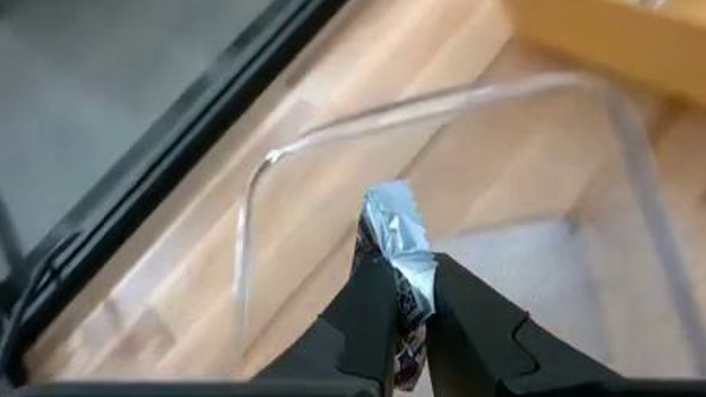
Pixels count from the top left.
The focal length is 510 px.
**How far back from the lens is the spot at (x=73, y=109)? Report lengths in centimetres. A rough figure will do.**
Approx. 188 centimetres.

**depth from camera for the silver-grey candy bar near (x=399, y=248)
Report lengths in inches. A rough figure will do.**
Approx. 4 inches.

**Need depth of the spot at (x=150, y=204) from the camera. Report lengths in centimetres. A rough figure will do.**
Approx. 38 centimetres.

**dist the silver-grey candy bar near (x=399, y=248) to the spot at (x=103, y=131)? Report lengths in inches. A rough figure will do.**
Approx. 75 inches.

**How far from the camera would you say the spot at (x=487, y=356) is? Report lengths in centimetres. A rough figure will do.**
Approx. 6 centimetres.

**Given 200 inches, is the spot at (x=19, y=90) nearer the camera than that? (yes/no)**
Yes.

